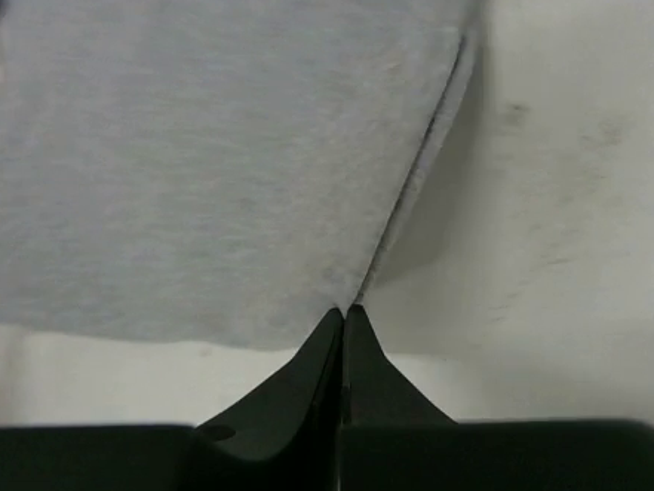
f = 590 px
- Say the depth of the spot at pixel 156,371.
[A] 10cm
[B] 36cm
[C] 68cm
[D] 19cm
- [B] 36cm
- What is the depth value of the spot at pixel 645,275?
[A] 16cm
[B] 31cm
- [A] 16cm
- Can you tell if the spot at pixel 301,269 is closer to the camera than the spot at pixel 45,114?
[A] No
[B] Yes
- [B] Yes
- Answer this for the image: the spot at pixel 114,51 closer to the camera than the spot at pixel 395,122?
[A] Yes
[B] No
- [B] No
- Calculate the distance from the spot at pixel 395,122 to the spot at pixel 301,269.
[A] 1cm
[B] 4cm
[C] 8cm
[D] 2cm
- [C] 8cm
